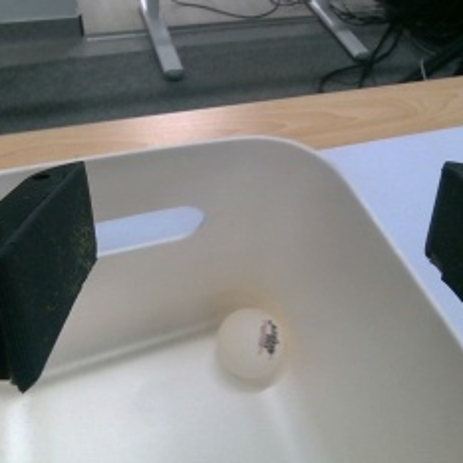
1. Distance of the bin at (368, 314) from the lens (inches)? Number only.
6.9
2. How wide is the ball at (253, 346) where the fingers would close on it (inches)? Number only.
1.6
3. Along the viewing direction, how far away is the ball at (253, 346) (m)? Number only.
0.266
